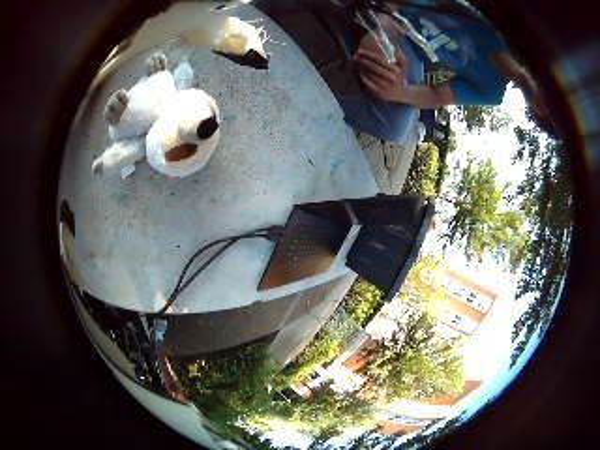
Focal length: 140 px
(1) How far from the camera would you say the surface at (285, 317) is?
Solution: ~161.7 cm
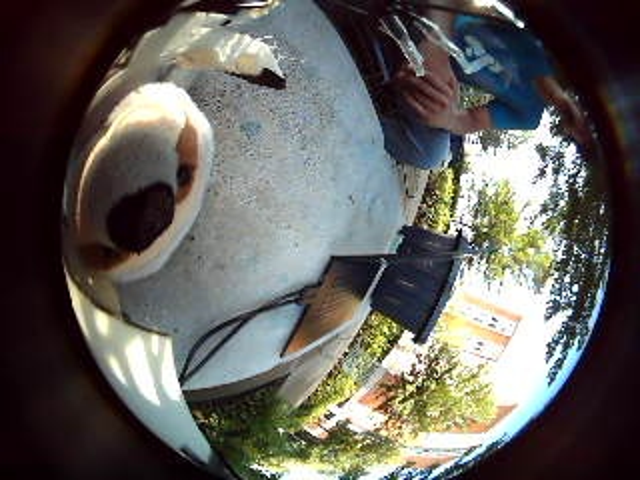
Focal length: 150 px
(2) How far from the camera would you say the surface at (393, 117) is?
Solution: ~40.5 cm
